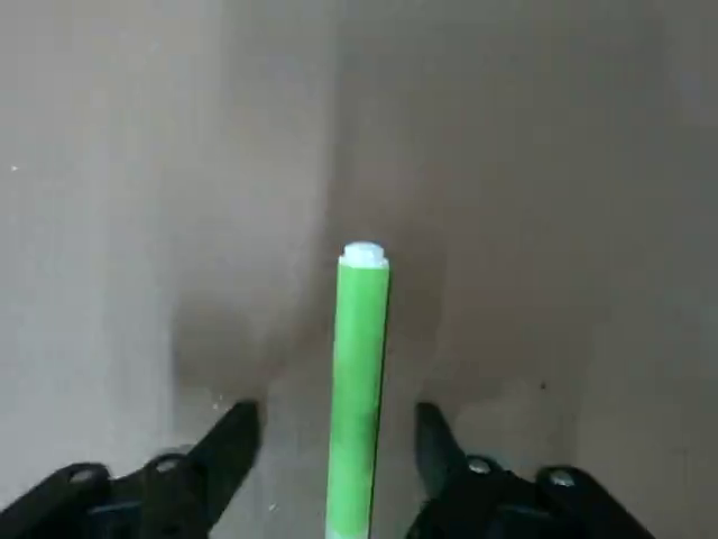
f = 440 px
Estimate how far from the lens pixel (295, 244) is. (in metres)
Approximately 0.137 m.
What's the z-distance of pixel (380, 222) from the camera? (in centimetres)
Approximately 13.3 cm.
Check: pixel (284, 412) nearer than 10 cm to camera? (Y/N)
N.
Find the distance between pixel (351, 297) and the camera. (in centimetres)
Approximately 13.3 cm.
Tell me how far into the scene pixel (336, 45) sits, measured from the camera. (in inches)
Approximately 4.9 in.
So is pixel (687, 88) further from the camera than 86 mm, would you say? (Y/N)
Y.
